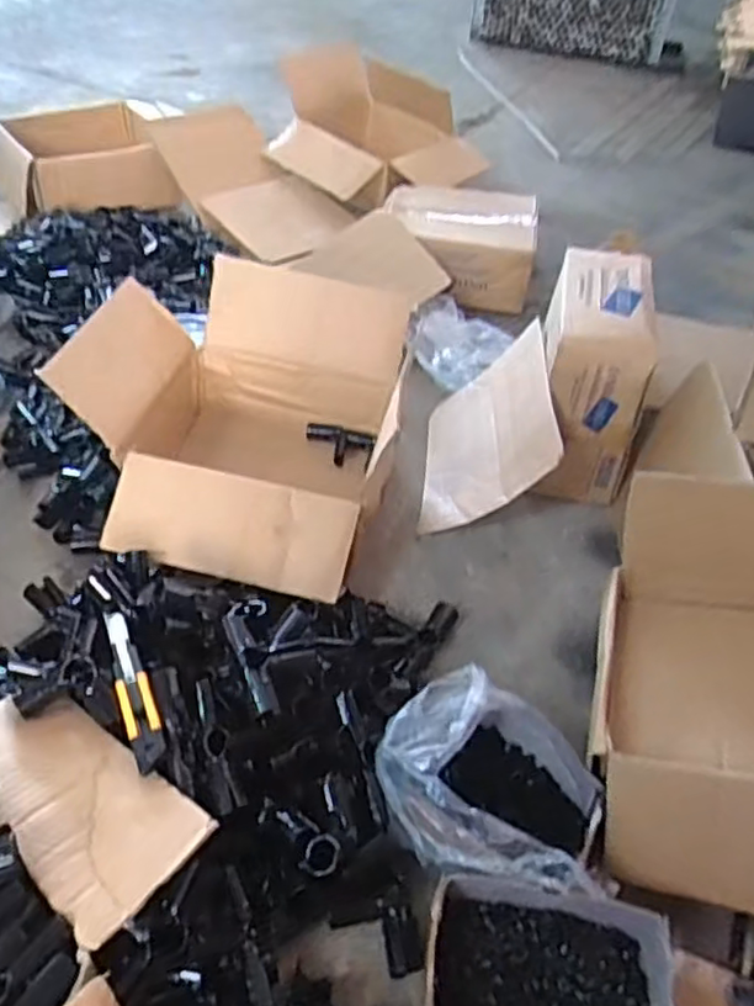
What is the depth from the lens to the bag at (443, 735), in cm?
80.7
